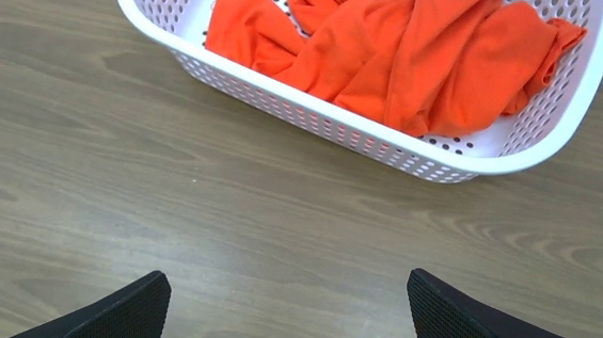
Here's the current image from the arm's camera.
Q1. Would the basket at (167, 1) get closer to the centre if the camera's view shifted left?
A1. Yes.

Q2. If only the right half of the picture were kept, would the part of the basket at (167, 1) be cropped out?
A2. Yes.

